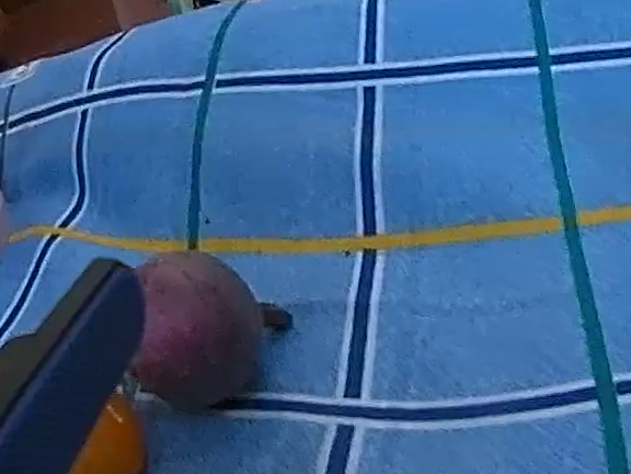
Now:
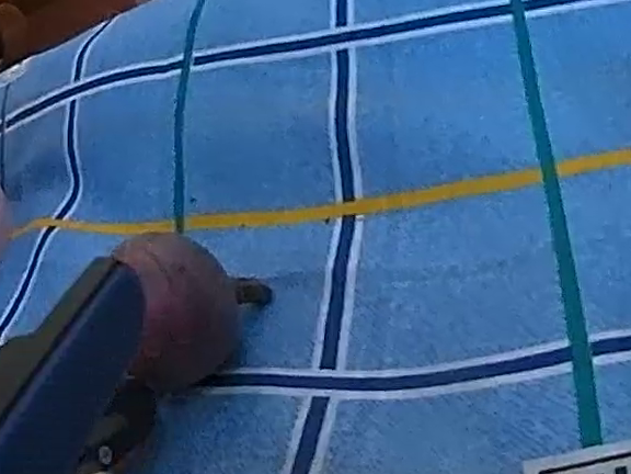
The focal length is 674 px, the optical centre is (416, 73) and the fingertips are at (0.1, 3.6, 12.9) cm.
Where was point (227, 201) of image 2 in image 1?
[243, 225]
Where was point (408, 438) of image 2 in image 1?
[437, 467]
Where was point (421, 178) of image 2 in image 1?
[446, 216]
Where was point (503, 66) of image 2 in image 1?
[527, 115]
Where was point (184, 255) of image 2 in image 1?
[215, 275]
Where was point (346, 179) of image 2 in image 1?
[368, 212]
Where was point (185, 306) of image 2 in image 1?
[215, 325]
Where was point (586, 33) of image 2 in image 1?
[608, 90]
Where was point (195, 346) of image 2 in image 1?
[223, 366]
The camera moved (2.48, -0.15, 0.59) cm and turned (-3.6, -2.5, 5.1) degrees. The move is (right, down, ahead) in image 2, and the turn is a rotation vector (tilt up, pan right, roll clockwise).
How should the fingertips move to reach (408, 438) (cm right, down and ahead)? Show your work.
Match in image 1: (437, 467)
Lens distortion: too large to triangulate
Estimated depth ≈ 16.4 cm
Right of the camera ≈ -0.2 cm
Down from the camera ≈ 9.9 cm
From the fingertips = (right, down, depth) − fingertips = (-0.2, 9.9, 16.4) − (0.1, 3.6, 12.9) = (-0.3, 6.3, 3.5) cm
Between the fingers? no
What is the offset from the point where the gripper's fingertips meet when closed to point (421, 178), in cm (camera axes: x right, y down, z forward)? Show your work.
Match in image 1: (446, 216)
Lens distortion: small
Without the rotation = (446, 216) rotated by (3.6, 2.5, -5.1) degrees = (486, 168)
Parallax in x = 486 − 421 = 65 px
Pixels from centre = 486 − 416 = 70 px
Depth = (focal length × move right − pixels from centre × move ahead) ÷ parallax = (674 × 2.48 − 70 × 0.59) ÷ 65 = (1671.52 − 41.3) ÷ 65 = 1630.22 ÷ 65 = 25.1 cm
Right of the camera = (x − centre x) × depth ÷ focal length = (421 − 416) × 25.1 ÷ 674 = 0.2 cm
Down from the camera = (y − centre y) × depth ÷ focal length = (178 − 73) × 25.1 ÷ 674 = 3.9 cm
From the fingertips = (right, down, depth) − fingertips = (0.2, 3.9, 25.1) − (0.1, 3.6, 12.9) = (0.1, 0.3, 12.2) cm
Between the fingers? no
